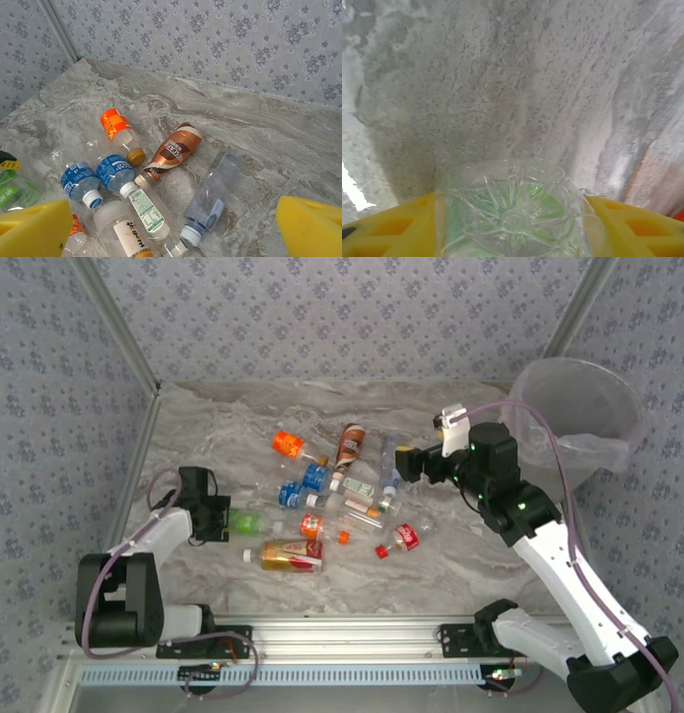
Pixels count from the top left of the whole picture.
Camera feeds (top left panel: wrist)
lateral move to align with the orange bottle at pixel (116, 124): Left by 12.5cm
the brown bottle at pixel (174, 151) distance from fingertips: 32.5cm
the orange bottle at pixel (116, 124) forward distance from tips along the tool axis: 36.6cm
